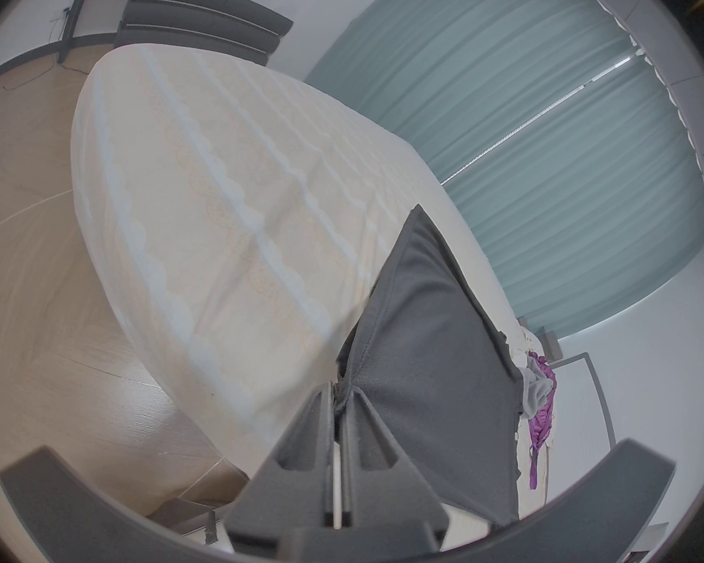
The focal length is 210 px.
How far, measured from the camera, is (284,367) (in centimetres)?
11.8

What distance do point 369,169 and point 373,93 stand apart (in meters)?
1.720

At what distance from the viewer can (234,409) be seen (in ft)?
0.317

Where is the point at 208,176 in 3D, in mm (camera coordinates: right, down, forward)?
(-107, -80, 127)

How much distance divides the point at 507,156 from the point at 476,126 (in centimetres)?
30.8

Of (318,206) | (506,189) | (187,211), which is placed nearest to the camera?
(187,211)

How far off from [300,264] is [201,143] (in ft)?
0.450

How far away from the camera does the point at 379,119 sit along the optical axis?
4.839ft

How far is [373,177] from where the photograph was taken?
0.357 metres

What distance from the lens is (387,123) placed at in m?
1.463

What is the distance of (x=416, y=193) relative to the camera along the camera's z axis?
53.6 centimetres

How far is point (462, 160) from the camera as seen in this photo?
133.1cm

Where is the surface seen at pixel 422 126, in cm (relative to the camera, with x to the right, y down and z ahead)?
(55.7, -118.3, 135.3)

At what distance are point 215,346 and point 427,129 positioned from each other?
1.846m

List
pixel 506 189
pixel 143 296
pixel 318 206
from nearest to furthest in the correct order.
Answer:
pixel 143 296 → pixel 318 206 → pixel 506 189

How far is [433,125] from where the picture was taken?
131.5 centimetres

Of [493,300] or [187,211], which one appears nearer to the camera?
[187,211]

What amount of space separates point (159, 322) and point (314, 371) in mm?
100

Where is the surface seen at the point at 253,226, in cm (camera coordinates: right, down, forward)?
(-7.1, -4.0, 14.0)

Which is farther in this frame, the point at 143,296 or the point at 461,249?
the point at 461,249

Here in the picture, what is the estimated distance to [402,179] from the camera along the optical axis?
509mm

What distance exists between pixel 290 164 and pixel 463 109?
1.733 m

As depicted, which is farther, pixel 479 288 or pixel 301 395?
pixel 479 288
